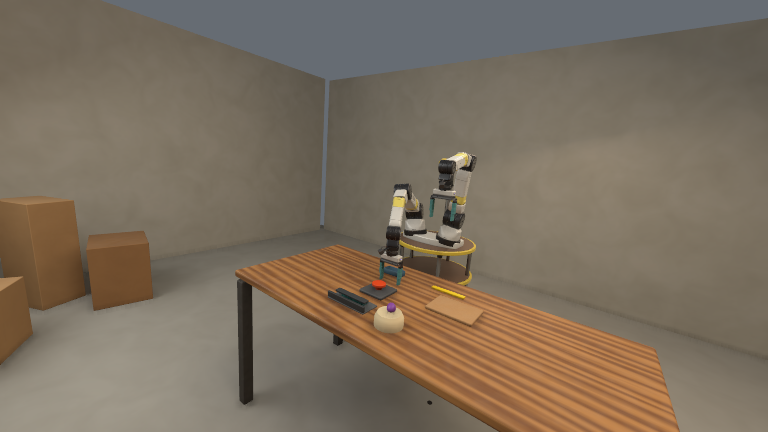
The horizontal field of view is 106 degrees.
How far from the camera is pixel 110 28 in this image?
2994mm

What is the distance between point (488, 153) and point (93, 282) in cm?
423.8

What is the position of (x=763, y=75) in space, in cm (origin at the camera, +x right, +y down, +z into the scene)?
(310.5, -115.0, 237.5)

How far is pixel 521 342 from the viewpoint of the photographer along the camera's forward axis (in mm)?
1118

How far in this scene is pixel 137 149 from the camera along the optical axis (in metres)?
3.332

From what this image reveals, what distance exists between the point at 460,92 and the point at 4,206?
15.145 ft

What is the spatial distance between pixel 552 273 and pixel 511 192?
1.076 m

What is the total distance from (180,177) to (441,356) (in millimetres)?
4026

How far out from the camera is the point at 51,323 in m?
2.268

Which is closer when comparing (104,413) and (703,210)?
(104,413)

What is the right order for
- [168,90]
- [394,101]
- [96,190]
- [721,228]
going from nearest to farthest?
1. [721,228]
2. [96,190]
3. [168,90]
4. [394,101]

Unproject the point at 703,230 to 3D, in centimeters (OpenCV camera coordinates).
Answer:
(294.0, 13.3, 267.1)

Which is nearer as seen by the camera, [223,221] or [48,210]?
[48,210]

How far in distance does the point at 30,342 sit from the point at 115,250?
767 mm

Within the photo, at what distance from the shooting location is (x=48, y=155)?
2811mm

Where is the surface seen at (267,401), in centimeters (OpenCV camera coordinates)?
(-68.8, 109.5, 171.4)

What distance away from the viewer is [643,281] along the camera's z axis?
2.963 m

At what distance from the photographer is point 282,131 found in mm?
4746

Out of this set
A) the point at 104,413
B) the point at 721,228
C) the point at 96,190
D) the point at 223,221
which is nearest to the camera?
the point at 104,413

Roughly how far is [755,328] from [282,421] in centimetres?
393.2

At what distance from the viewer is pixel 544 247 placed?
347.7 cm

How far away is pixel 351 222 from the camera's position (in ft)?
17.601

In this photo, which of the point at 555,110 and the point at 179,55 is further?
the point at 179,55
